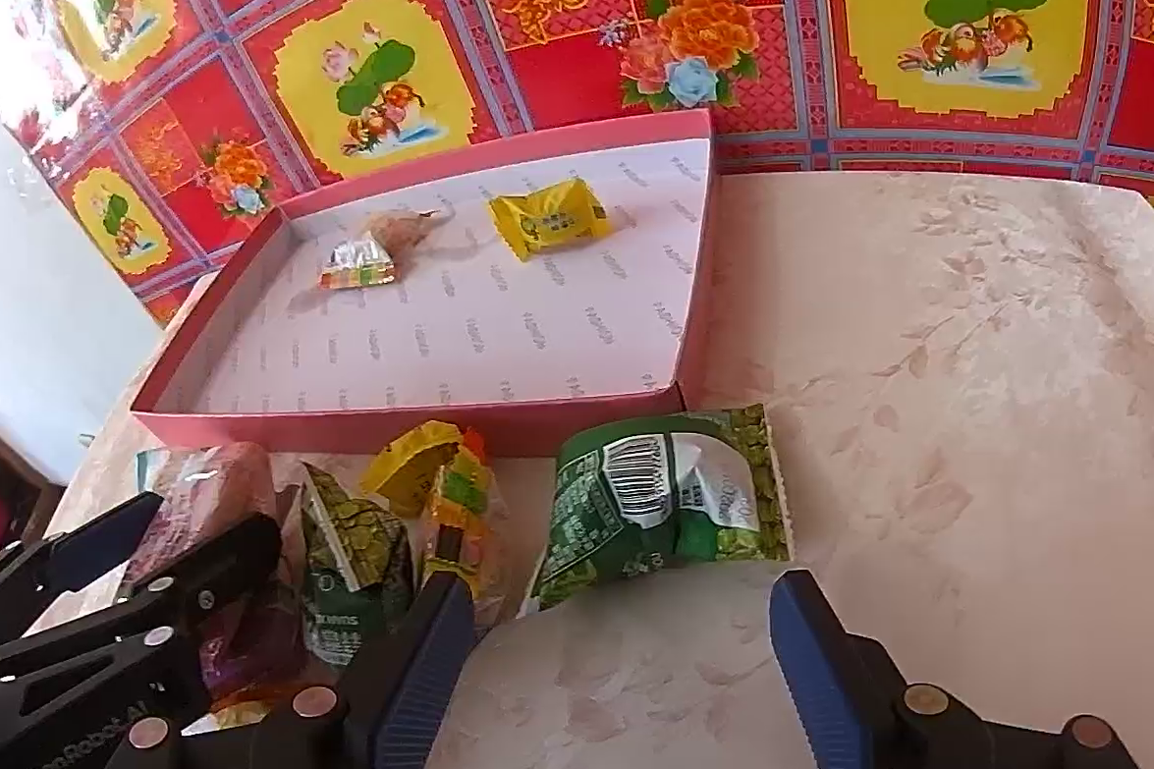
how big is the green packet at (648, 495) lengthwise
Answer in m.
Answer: 0.057 m
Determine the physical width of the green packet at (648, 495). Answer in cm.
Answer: 3.6 cm
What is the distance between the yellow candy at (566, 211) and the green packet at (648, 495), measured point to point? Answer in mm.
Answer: 146 mm
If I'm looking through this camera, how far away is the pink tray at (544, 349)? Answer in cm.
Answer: 22.0 cm
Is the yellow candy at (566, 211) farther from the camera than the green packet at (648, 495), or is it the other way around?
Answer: the yellow candy
